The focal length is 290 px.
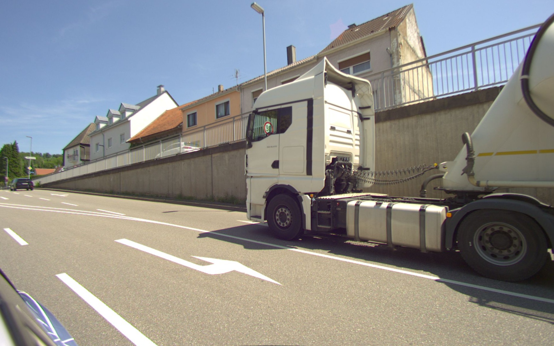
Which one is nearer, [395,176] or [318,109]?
[318,109]

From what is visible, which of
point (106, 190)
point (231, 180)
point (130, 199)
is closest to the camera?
point (231, 180)

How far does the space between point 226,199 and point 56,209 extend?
8.02 meters

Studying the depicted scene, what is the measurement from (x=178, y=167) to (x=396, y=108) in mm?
13294

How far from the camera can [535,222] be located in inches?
152

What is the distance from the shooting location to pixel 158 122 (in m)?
37.8

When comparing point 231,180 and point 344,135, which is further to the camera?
point 231,180

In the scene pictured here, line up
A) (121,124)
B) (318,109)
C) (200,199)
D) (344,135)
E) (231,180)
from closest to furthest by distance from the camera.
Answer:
(344,135)
(318,109)
(231,180)
(200,199)
(121,124)

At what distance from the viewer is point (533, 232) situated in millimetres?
3794

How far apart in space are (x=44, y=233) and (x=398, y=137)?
31.6ft

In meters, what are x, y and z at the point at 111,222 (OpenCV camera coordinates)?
(-5.28, 1.61, 9.43)

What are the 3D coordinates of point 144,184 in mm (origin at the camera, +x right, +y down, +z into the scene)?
(-8883, 867, 20017)

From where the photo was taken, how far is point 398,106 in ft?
23.6

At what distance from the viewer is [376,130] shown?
275 inches

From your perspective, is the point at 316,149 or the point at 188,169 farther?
the point at 188,169

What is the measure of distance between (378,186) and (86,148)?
5345 centimetres

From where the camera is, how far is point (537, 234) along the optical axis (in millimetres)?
3900

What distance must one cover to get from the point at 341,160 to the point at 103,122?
4765 centimetres

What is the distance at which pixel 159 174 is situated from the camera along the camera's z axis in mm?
18687

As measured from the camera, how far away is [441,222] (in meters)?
4.38

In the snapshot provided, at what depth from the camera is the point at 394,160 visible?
7.23 metres

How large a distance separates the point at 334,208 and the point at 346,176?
65 centimetres

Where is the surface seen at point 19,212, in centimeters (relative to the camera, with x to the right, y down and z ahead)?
(-1145, 176, 1300)
